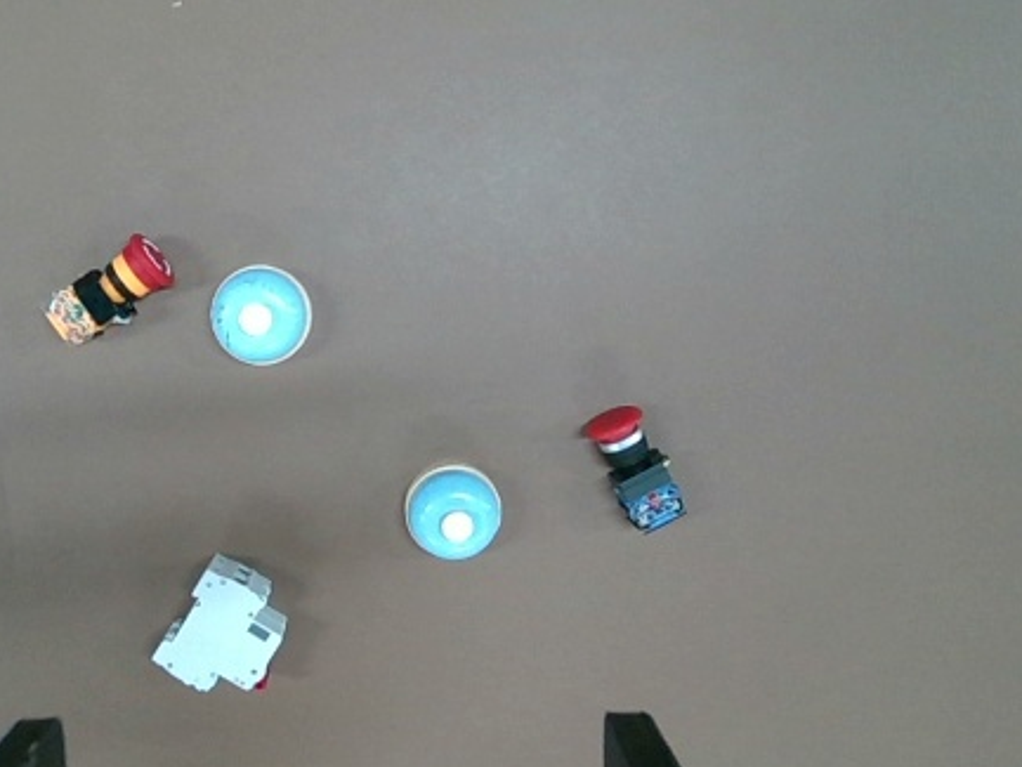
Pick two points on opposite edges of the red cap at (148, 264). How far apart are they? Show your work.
True span ~ 3.5 cm
Edge pixels: (129, 241), (167, 286)
Span in pixels = sqrt((167 - 129)**2 + (286 - 241)**2) = 59 px
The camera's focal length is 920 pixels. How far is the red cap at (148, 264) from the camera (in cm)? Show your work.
Depth = focal length * true span / span in pixels = 920 * 3.5 / 59 = 54.6 cm
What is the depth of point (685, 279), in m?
0.598
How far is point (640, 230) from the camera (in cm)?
59.3
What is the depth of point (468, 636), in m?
0.632
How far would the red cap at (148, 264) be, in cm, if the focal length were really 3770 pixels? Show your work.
Depth = focal length * true span / span in pixels = 3770 * 3.5 / 59 = 223.6 cm
